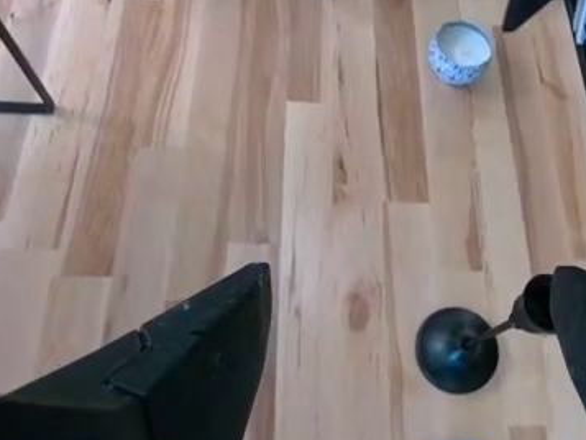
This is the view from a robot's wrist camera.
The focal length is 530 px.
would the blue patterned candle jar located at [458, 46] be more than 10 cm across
nope

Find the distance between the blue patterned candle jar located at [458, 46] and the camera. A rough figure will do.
about 53 cm

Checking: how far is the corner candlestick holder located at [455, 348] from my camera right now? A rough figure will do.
about 42 cm

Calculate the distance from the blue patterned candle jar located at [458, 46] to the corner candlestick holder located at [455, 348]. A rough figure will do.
about 30 cm

